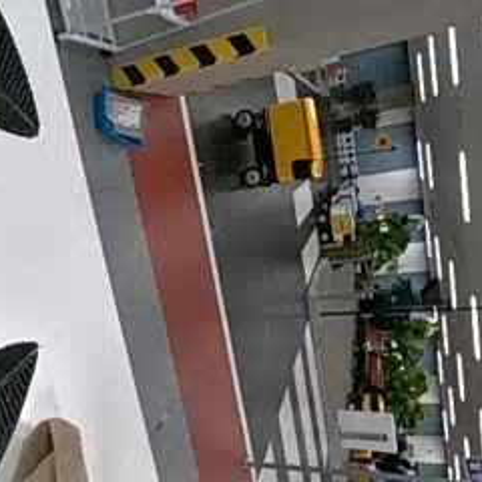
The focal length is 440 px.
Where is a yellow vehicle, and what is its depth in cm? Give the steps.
Pixel: (282, 125)
Edges: (273, 105), (284, 181)
Size in the image = √((284 - 273)² + (181 - 105)²) = 77 px
Physical size ≈ 69.0 cm
Distance = focal length · physical size / size in the image = 440 · 69.0 / 77 = 394.3 cm
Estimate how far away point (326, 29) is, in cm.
182.0
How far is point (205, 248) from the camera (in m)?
3.152
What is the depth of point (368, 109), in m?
12.017
